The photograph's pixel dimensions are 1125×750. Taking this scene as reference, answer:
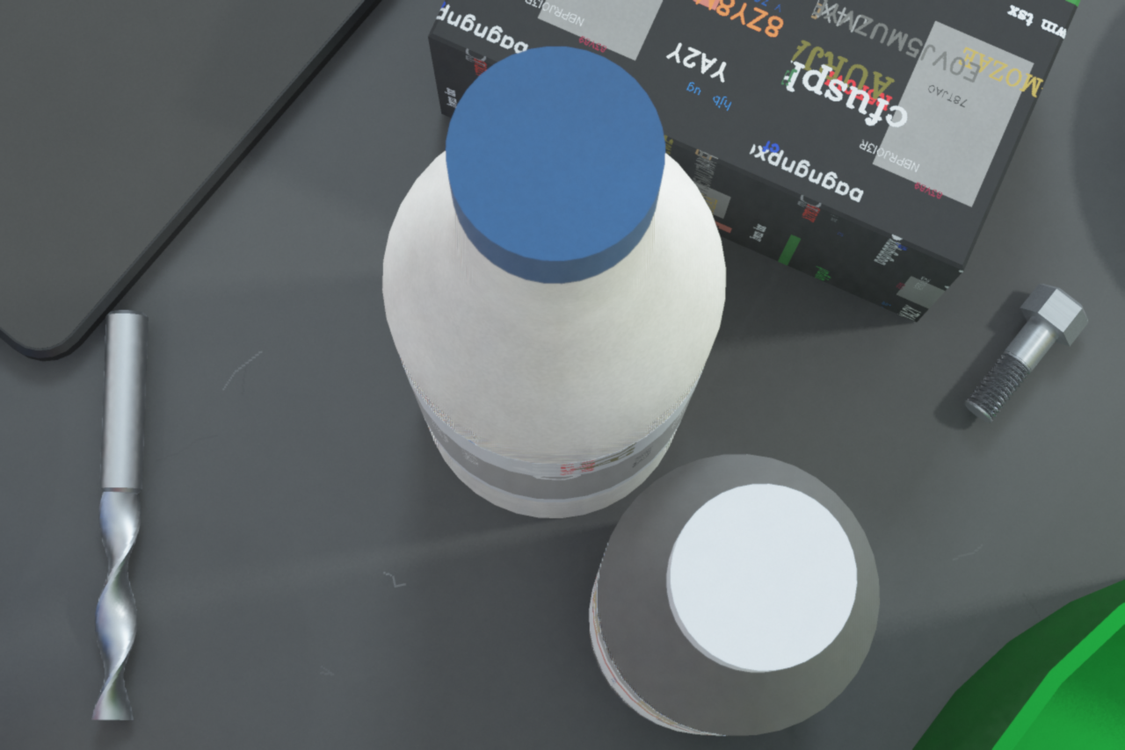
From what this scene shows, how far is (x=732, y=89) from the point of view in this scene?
49.7cm

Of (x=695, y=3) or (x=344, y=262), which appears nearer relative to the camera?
(x=695, y=3)

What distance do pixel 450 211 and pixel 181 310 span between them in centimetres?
18.8

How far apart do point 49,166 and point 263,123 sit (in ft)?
0.165

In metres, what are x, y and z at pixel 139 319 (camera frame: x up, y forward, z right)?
(0.013, 0.547, -0.097)

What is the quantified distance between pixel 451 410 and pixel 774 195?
0.386ft

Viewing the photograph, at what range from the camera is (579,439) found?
410 millimetres

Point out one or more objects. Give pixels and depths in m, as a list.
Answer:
- bottle [734,598]: 0.384 m

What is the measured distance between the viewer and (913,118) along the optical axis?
0.497m

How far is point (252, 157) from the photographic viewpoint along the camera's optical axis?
1.842 feet

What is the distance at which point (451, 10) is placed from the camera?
499 mm

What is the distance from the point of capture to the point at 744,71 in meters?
0.498

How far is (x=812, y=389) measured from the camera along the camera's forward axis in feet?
1.819

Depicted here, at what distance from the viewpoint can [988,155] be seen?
1.626ft

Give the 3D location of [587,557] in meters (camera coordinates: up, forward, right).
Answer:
(-0.042, 0.548, 0.006)

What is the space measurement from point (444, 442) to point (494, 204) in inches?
6.46

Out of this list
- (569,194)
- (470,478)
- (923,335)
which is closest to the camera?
(569,194)
